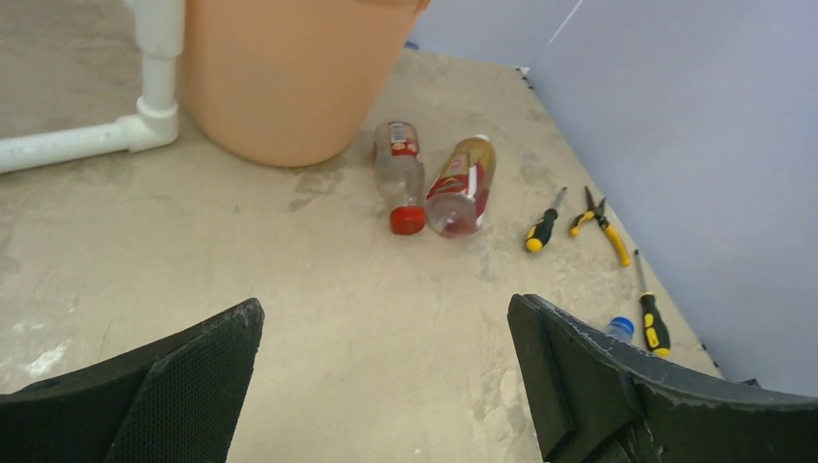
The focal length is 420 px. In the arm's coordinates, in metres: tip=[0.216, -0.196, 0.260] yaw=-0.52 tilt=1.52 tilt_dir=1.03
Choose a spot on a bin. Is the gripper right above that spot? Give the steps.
Bin: pixel (287, 60)
Going straight down, the gripper lands at: (272, 445)
Offset right in the image ≈ -0.069 m, after correcting for the viewing angle (in raw pixels, the point is right of the landing spot)
Offset up in the image ≈ 0.258 m
Image right, in the arm's axes = (cos(yaw), sin(yaw)) = (cos(-0.52), sin(-0.52)) = (0.868, -0.497)
Image up, in the arm's axes = (-sin(yaw), cos(yaw)) = (0.497, 0.868)
Move = offset right * image right + offset up * image up = -0.069 * (0.868, -0.497) + 0.258 * (0.497, 0.868) = (0.068, 0.258) m
Goal = tip + move = (0.216, -0.196) + (0.068, 0.258) = (0.284, 0.062) m
Length of the move = sqrt(0.068^2 + 0.258^2) = 0.267 m
Lined up (within 0.02 m)? 0.267 >= 0.02, so no
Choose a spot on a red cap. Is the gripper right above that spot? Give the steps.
Red cap: pixel (407, 219)
Going straight down, the gripper lands at: (272, 445)
Offset right in the image ≈ 0.096 m
Offset up in the image ≈ 0.237 m
Image right, in the arm's axes = (cos(yaw), sin(yaw)) = (cos(-0.52), sin(-0.52)) = (0.868, -0.497)
Image up, in the arm's axes = (-sin(yaw), cos(yaw)) = (0.497, 0.868)
Move = offset right * image right + offset up * image up = 0.096 * (0.868, -0.497) + 0.237 * (0.497, 0.868) = (0.201, 0.158) m
Goal = tip + move = (0.216, -0.196) + (0.201, 0.158) = (0.417, -0.038) m
Length of the move = sqrt(0.201^2 + 0.158^2) = 0.256 m
Lined up (within 0.02 m)? 0.256 >= 0.02, so no
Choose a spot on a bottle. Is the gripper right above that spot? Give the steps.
Bottle: pixel (458, 192)
Going straight down, the gripper lands at: (272, 445)
Offset right in the image ≈ 0.141 m
Offset up in the image ≈ 0.261 m
Image right, in the arm's axes = (cos(yaw), sin(yaw)) = (cos(-0.52), sin(-0.52)) = (0.868, -0.497)
Image up, in the arm's axes = (-sin(yaw), cos(yaw)) = (0.497, 0.868)
Move = offset right * image right + offset up * image up = 0.141 * (0.868, -0.497) + 0.261 * (0.497, 0.868) = (0.252, 0.156) m
Goal = tip + move = (0.216, -0.196) + (0.252, 0.156) = (0.468, -0.040) m
Length of the move = sqrt(0.252^2 + 0.156^2) = 0.296 m
Lined up (within 0.02 m)? 0.296 >= 0.02, so no
